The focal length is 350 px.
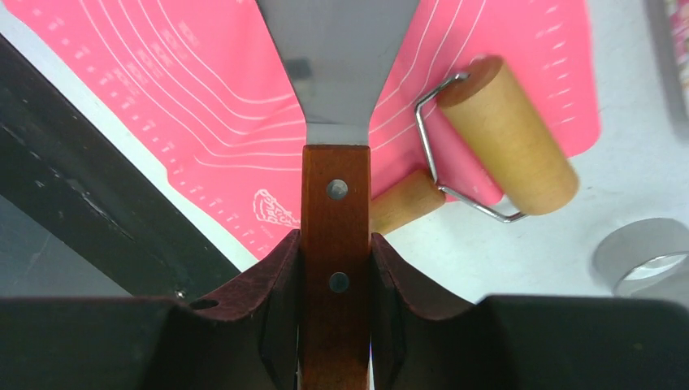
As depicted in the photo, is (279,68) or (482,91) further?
(279,68)

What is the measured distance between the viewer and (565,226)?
0.26 m

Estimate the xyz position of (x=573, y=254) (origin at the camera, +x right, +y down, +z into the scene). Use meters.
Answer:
(0.184, 0.048, 0.278)

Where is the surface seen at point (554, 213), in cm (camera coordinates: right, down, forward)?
(15.7, 1.4, 25.8)

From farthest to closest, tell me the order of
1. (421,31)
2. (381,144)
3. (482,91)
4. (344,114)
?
(381,144)
(421,31)
(482,91)
(344,114)

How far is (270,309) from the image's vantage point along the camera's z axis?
69 mm

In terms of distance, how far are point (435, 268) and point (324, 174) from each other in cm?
21.8

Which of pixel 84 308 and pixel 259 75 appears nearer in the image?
pixel 84 308

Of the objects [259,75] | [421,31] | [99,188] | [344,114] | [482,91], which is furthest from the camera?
[99,188]

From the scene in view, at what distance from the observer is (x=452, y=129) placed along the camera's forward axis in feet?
0.68

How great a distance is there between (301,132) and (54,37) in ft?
0.55

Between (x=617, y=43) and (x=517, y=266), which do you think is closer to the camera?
(x=617, y=43)

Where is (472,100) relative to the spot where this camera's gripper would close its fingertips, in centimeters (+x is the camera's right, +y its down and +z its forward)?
(6.9, -6.5, 2.8)

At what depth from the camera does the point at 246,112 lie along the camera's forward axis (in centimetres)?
23.4

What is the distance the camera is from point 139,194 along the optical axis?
0.29 m

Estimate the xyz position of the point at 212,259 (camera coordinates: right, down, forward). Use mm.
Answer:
(-120, 61, 328)

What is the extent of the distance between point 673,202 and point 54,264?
53.7cm

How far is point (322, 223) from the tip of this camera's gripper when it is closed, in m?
0.04

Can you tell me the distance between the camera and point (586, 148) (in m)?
0.23

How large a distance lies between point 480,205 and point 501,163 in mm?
46

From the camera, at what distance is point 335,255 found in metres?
0.11

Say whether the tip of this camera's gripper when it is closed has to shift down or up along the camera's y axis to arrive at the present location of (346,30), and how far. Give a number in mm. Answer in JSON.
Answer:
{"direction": "up", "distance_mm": 70}

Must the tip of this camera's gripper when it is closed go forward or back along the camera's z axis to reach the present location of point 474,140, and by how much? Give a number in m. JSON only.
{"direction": "forward", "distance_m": 0.046}

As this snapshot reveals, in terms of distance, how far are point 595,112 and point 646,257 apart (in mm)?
107

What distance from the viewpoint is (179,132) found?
0.25 metres

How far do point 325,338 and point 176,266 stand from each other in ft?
0.91

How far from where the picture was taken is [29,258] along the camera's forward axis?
0.35m
